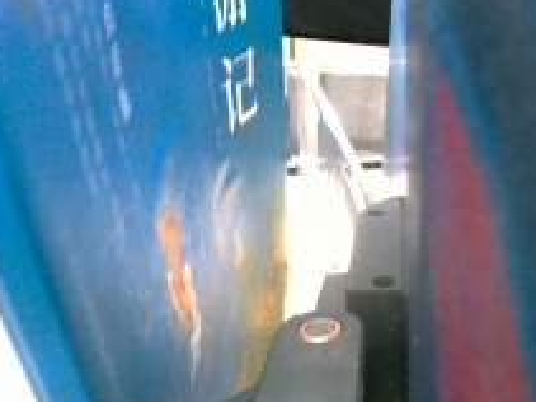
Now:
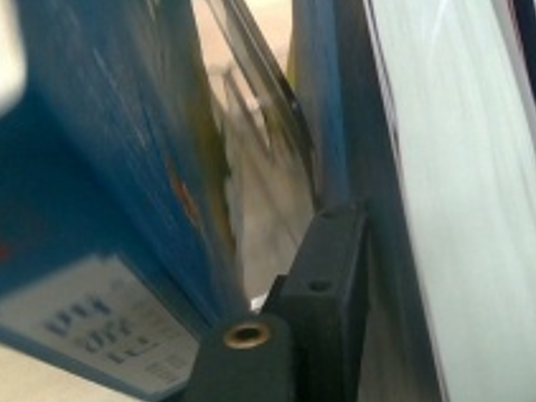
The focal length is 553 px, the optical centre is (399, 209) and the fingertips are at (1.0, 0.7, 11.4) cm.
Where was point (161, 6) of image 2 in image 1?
[241, 132]
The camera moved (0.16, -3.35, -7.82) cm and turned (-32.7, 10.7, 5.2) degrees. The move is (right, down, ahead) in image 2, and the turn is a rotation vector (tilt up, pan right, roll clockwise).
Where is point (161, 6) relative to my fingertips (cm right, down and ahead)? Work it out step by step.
Match in image 1: (241, 132)
Lens distortion: small
Without the rotation = (241, 132) rotated by (32.7, -10.7, -5.2) degrees = (19, -265)
Parallax in y = -265 - 6 = -271 px
Pixels from centre = -265 - 209 = -474 px
Depth = (focal length · move down - pixels from centre · move ahead) / parallax = (553 · (-3.35) - (-474) · (-7.82)) / (-271) = (-1852.55 - 3706.68) / (-271) = -5559.23 / (-271) = 20.5 cm
Right of the camera = (x - centre x) · depth / focal length = (161 - 399) · 20.5 / 553 = -8.8 cm
Down from the camera = (y - centre y) · depth / focal length = (6 - 209) · 20.5 / 553 = -7.5 cm
Offset = (right, down, depth) - fingertips = (-8.8, -7.5, 20.5) - (1.0, 0.7, 11.4) = (-9.8, -8.2, 9.1) cm
Would closing now pinch that exact spot? no
